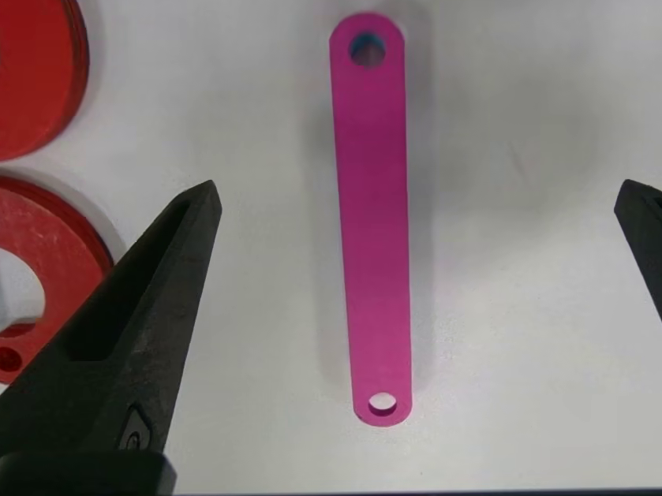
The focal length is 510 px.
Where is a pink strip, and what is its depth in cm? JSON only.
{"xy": [369, 87], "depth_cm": 13.8}
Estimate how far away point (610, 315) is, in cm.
17.4
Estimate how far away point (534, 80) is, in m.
0.148
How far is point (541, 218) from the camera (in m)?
0.162
